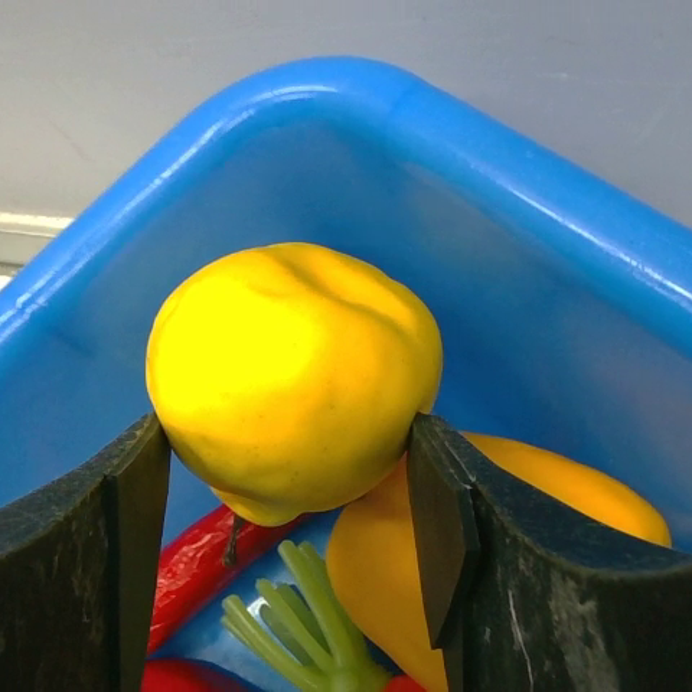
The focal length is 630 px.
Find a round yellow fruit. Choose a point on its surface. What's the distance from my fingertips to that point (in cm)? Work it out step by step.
Where the fingertips would meet: pixel (292, 427), depth: about 14.9 cm
Round yellow fruit: pixel (293, 342), depth: about 12.4 cm
Ahead = object depth - fingertip depth = 12.4 - 14.9 = -2.5 cm
Right of the fingertips: about 0.1 cm
Down from the fingertips: about -2.0 cm
Distance = sqrt(ahead^2 + right^2 + down^2) = sqrt((-2.5)^2 + 0.1^2 + (-2.0)^2) = 3.2 cm
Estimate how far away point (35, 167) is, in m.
0.310
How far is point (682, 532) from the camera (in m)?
0.144
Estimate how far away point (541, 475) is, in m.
0.149
